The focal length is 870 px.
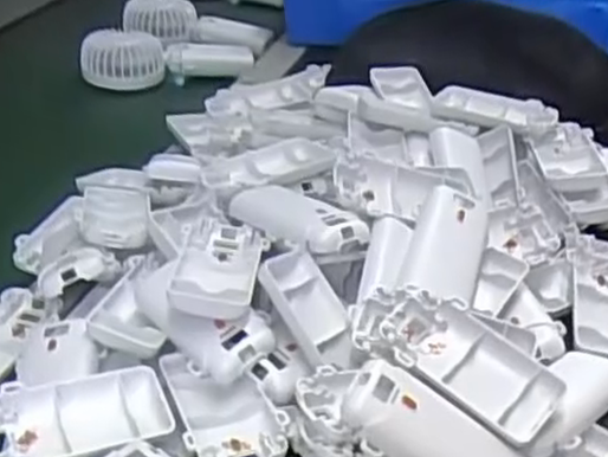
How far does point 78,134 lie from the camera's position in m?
1.31

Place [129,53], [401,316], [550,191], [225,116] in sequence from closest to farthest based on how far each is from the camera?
[401,316] → [550,191] → [225,116] → [129,53]

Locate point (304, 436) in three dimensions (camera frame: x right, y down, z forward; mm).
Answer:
(0, 100, 414)

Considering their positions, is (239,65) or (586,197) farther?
(239,65)

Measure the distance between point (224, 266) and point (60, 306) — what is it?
4.35 inches

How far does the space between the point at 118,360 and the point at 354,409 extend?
156 millimetres

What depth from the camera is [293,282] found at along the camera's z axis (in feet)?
1.56

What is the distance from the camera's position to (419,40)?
82.0cm

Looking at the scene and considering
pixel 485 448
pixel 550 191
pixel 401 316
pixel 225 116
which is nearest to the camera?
pixel 485 448

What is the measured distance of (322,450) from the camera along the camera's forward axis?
0.40 m

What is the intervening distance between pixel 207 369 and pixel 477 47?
470mm

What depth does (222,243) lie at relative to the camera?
0.53 m

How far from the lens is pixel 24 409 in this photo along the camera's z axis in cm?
43.0

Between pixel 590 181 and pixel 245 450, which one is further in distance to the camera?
pixel 590 181

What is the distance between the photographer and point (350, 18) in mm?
1093

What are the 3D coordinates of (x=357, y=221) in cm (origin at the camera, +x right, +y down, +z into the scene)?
(3.1, -0.4, 50.2)

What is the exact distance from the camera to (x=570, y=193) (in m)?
0.61

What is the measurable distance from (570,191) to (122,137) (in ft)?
2.71

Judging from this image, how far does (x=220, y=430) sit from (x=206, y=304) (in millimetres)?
66

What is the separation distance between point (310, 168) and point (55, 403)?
0.25 meters

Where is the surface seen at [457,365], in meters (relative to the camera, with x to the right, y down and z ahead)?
(0.080, 0.071, 0.448)

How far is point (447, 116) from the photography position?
0.69 metres
